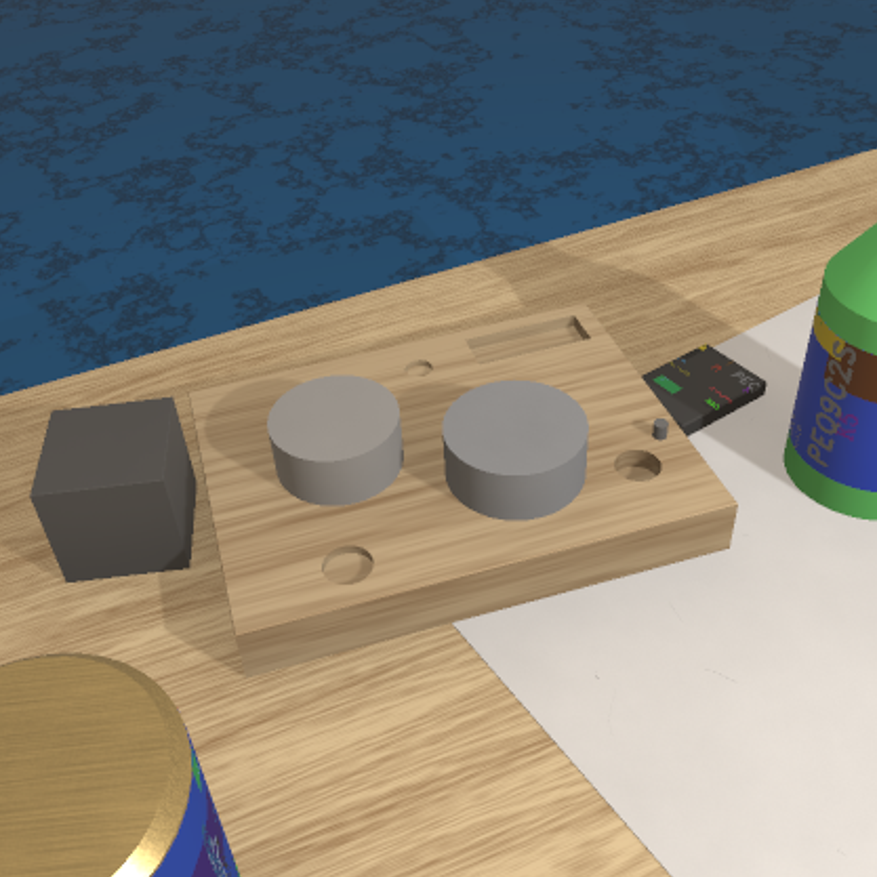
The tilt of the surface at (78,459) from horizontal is 0°.
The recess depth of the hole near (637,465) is 1 centimetre.
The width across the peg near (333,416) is 5 centimetres.
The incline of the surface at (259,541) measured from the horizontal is 0°.
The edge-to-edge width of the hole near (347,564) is 2 centimetres.
